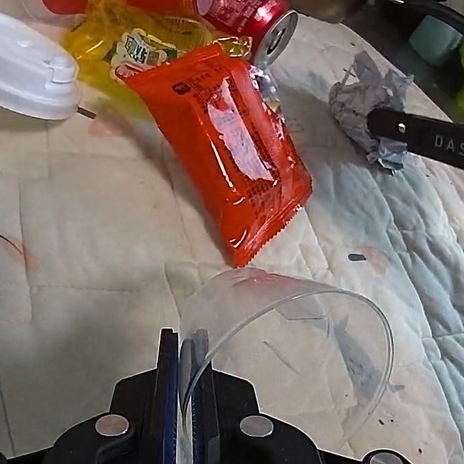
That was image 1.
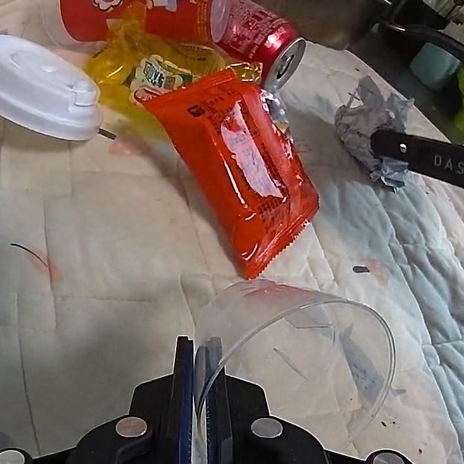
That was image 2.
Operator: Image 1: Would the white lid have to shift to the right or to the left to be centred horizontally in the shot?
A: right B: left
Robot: A
